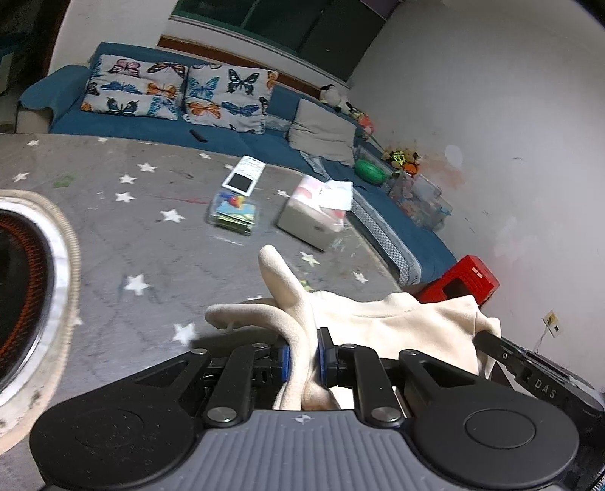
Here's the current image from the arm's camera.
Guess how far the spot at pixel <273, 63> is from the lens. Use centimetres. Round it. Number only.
209
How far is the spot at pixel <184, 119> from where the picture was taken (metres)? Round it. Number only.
1.42
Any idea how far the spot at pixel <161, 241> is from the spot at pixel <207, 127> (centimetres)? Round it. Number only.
153
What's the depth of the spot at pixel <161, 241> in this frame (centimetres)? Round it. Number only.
28
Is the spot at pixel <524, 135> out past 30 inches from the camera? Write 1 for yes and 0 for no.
1
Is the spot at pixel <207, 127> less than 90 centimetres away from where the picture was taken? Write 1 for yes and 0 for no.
0
